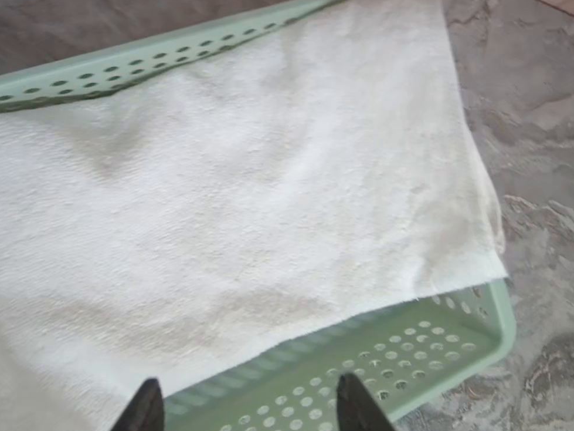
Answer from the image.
finger alignment to the pale green basket seen at x=306, y=419 (centimetres; count right and down as positive): 4, 18
lateral move to align with the white towel seen at x=148, y=206 (centimetres; positive means right): -6
forward distance from the fingertips along the tool axis to the white towel seen at x=148, y=206 (centimetres): 15
